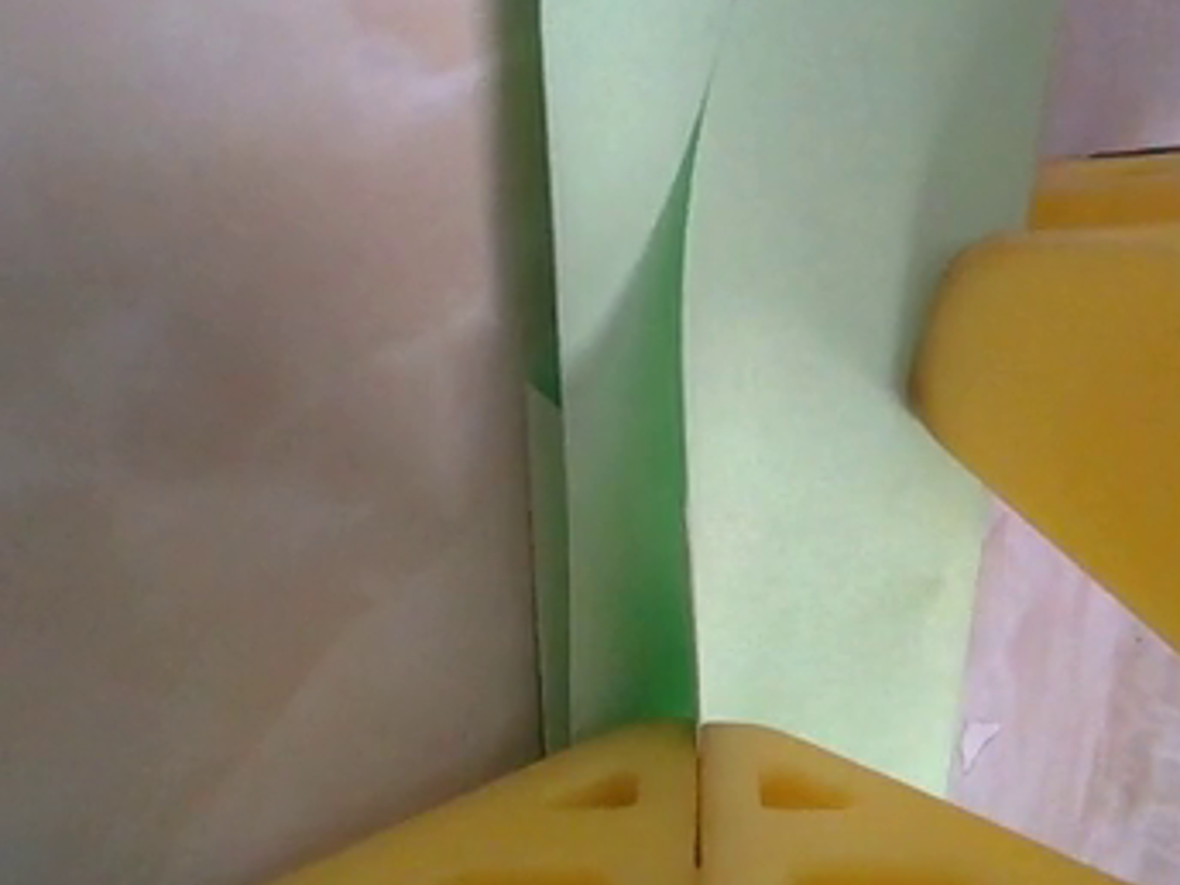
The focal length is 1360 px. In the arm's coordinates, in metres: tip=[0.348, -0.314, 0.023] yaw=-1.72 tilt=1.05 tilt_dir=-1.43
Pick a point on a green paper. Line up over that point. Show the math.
Green paper: at (869, 121)
Going straight down, the gripper lands at: (585, 758)
Offset right in the picture: about 0.019 m
Offset up in the picture: about 0.045 m
Picture right, in the arm's axes = (cos(yaw), sin(yaw)) = (cos(-1.72), sin(-1.72)) = (-0.149, -0.989)
Picture up, in the arm's axes = (-sin(yaw), cos(yaw)) = (0.989, -0.149)
Move = offset right * picture right + offset up * picture up = 0.019 * (-0.149, -0.989) + 0.045 * (0.989, -0.149) = (0.042, -0.025) m
New position = tip + move = (0.348, -0.314) + (0.042, -0.025) = (0.390, -0.339) m
Distance to move = sqrt(0.042^2 + (-0.025)^2) = 0.049 m
Lined up to begin with (within 0.02 m)? 0.049 >= 0.02, so no
